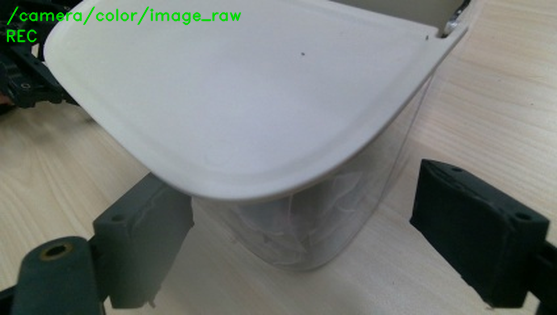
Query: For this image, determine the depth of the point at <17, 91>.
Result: ~215mm.
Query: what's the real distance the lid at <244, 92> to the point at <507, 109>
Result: ~226mm.
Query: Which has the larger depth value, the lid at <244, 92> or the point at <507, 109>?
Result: The point at <507, 109>.
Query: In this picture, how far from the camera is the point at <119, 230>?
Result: ~62mm.
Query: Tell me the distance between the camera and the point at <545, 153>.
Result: ~193mm.
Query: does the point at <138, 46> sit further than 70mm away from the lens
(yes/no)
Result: Yes.
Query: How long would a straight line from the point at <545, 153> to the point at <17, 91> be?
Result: ~383mm.
